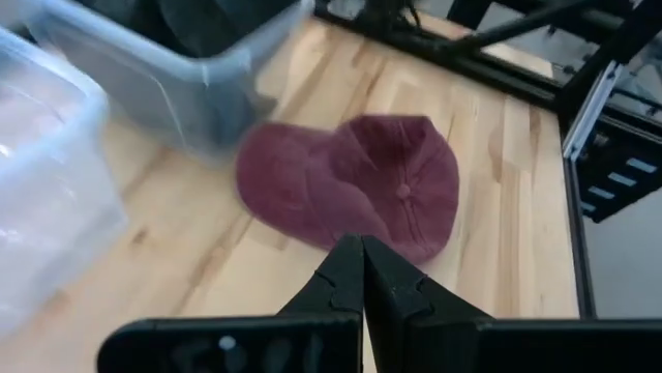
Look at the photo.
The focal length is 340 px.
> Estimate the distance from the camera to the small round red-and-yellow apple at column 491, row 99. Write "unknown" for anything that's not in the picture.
unknown
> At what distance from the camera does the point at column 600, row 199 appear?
Around 0.790 meters.
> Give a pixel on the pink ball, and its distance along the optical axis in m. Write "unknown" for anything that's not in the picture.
unknown
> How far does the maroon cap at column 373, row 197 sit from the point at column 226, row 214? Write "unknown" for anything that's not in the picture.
Around 0.164 meters.
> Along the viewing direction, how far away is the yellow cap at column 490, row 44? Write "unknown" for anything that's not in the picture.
unknown
